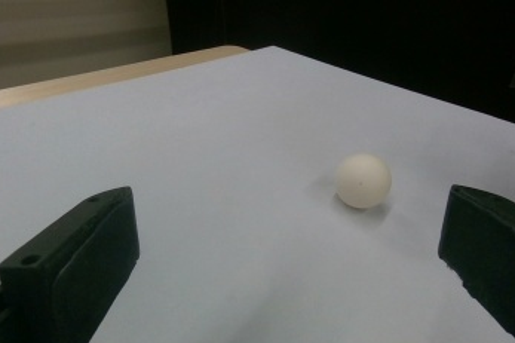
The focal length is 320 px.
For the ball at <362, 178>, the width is 3.7 cm.
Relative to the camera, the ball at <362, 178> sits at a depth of 21.9 cm.
